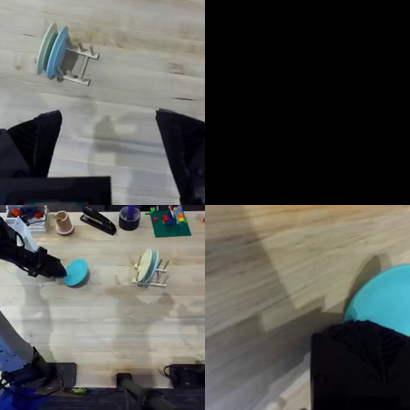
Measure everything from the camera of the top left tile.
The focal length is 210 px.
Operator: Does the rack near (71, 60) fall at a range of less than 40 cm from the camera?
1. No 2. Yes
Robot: 1
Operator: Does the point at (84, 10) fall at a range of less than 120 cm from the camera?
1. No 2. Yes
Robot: 2
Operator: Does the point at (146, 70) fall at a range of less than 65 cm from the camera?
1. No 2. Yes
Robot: 2
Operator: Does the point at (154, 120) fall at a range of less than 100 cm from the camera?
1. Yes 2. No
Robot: 1
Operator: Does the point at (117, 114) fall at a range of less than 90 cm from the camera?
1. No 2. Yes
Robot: 2
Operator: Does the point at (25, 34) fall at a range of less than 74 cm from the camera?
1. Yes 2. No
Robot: 1
